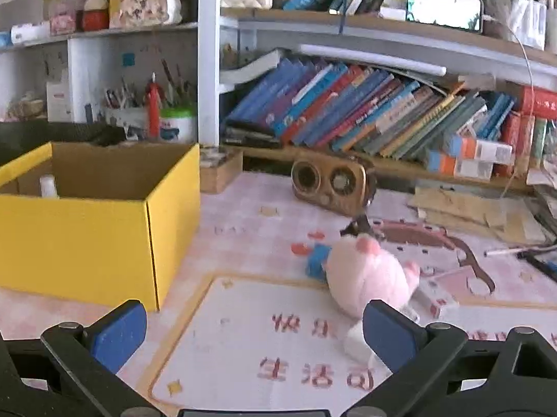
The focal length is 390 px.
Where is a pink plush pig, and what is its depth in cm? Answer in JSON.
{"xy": [363, 272], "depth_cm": 32.6}
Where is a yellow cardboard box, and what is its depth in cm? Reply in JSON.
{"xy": [113, 241], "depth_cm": 33.0}
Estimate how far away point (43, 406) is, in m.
0.053
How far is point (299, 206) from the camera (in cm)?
61.7
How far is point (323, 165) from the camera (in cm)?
59.1
